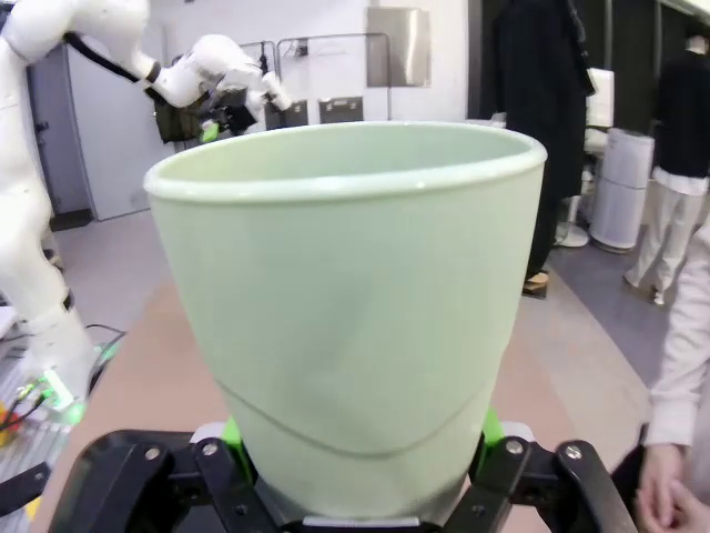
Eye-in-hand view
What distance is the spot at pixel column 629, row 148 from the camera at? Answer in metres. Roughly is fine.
~2.1 m.
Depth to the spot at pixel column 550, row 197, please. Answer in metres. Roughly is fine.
~1.8 m.
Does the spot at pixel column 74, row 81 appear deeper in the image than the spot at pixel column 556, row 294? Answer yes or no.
Yes.
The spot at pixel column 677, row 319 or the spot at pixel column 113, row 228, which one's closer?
The spot at pixel column 677, row 319.
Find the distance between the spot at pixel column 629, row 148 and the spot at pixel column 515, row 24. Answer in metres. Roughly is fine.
~1.2 m.
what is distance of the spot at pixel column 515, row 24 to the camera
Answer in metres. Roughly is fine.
~1.5 m.
